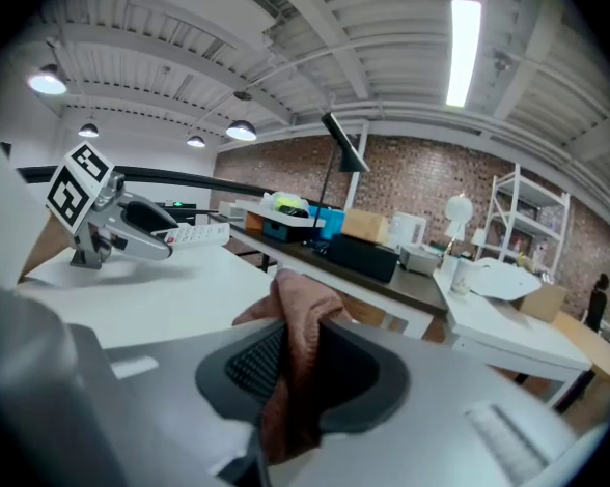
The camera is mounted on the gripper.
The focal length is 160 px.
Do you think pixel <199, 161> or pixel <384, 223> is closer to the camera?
pixel <384, 223>

